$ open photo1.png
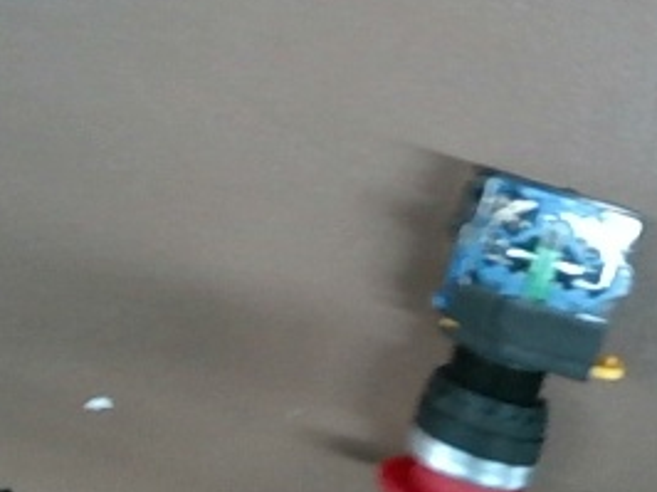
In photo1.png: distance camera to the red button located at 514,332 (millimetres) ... 201
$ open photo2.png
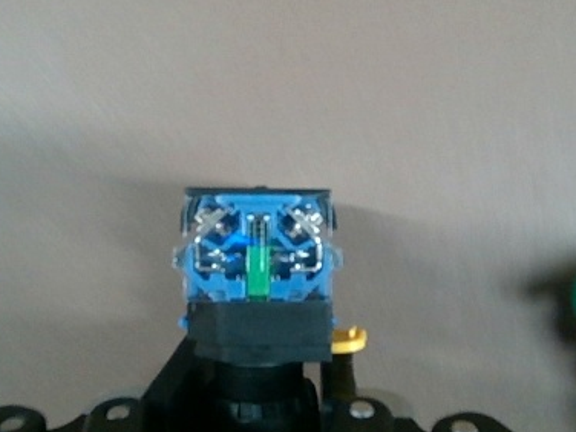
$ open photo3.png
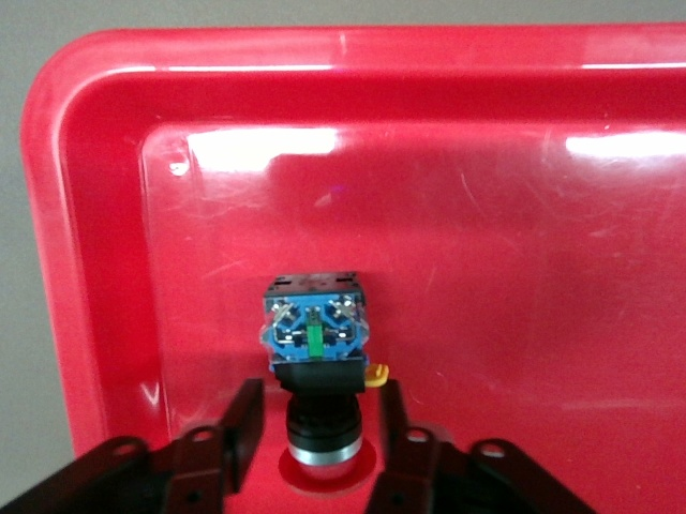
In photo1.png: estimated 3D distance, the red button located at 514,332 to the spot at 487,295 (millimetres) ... 10
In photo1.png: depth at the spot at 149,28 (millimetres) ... 220
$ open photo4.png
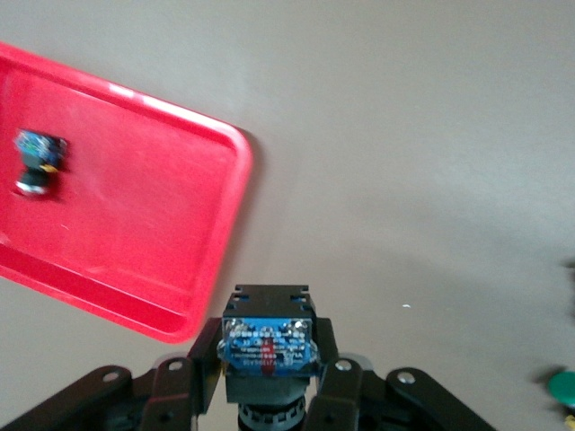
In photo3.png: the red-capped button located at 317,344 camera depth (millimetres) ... 144
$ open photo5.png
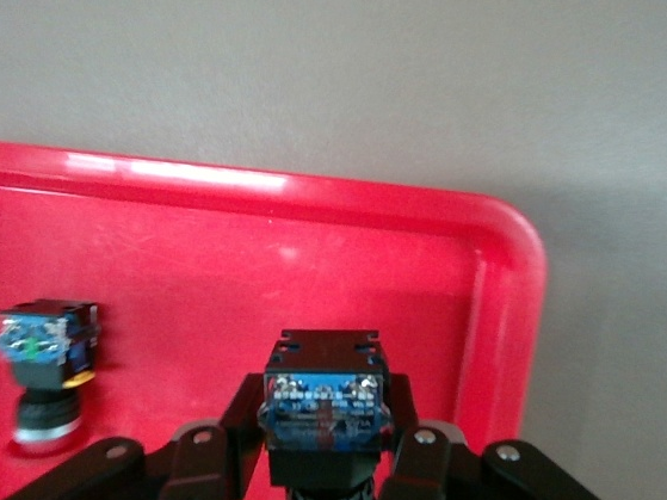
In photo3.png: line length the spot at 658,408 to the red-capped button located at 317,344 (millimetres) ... 153
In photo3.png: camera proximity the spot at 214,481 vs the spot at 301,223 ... spot at 214,481
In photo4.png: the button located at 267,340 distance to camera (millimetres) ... 126
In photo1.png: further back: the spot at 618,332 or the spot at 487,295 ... spot at 618,332
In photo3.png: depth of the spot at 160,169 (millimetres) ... 159
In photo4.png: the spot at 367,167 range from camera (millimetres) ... 374
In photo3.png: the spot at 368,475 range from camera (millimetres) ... 159
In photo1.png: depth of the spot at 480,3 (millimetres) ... 217
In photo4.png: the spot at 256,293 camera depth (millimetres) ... 147
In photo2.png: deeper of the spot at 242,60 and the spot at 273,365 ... spot at 242,60
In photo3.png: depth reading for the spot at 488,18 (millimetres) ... 148
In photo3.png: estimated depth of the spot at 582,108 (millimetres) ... 145
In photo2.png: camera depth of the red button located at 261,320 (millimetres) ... 125
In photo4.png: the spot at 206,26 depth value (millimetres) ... 366
